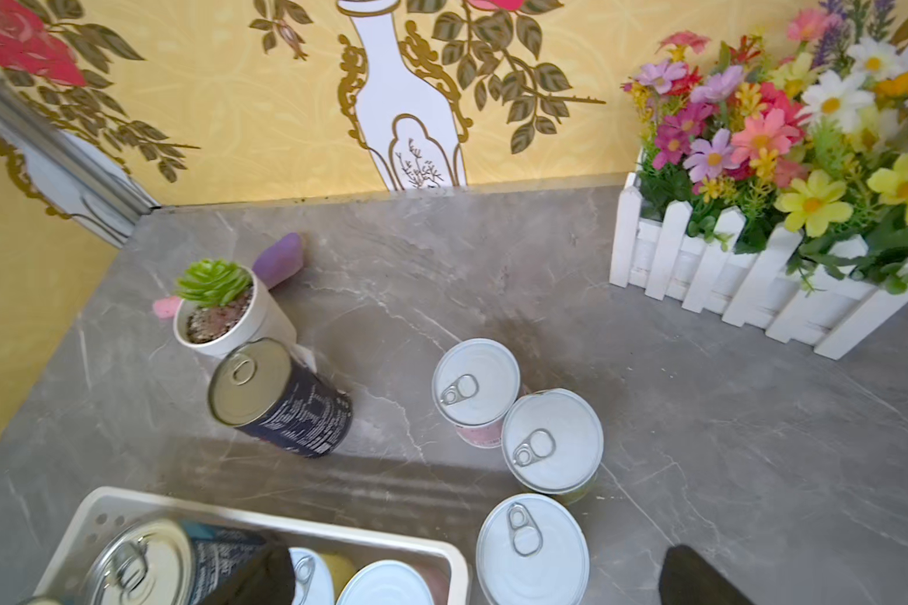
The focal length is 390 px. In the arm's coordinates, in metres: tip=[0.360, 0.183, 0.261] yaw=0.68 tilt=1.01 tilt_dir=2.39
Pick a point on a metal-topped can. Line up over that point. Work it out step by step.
Metal-topped can: pixel (533, 551)
Spot straight below the gripper: (533, 583)
Error right in the image ≈ 0.002 m
Error up in the image ≈ 0.018 m
Image right, in the arm's axes = (cos(yaw), sin(yaw)) = (cos(0.68), sin(0.68)) = (0.778, 0.629)
Image up, in the arm's axes = (-sin(yaw), cos(yaw)) = (-0.629, 0.778)
Move = error right × image right + error up × image up = 0.002 × (0.778, 0.629) + 0.018 × (-0.629, 0.778) = (-0.010, 0.015) m
Target = tip + move = (0.360, 0.183) + (-0.010, 0.015) = (0.350, 0.198) m
Length of the move = √((-0.010)² + 0.015²) = 0.018 m
Lined up before the move (within 0.02 m)? 0.018 < 0.02, so yes
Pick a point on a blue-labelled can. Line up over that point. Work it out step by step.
Blue-labelled can: pixel (268, 395)
Spot straight below the gripper: (533, 583)
Error right in the image ≈ -0.198 m
Error up in the image ≈ 0.119 m
Image right, in the arm's axes = (cos(yaw), sin(yaw)) = (cos(0.68), sin(0.68)) = (0.778, 0.629)
Image up, in the arm's axes = (-sin(yaw), cos(yaw)) = (-0.629, 0.778)
Move = error right × image right + error up × image up = -0.198 × (0.778, 0.629) + 0.119 × (-0.629, 0.778) = (-0.229, -0.032) m
Target = tip + move = (0.360, 0.183) + (-0.229, -0.032) = (0.131, 0.151) m
Length of the move = √((-0.229)² + (-0.032)²) = 0.231 m
Lined up before the move (within 0.02 m)? 0.231 ≥ 0.02, so no
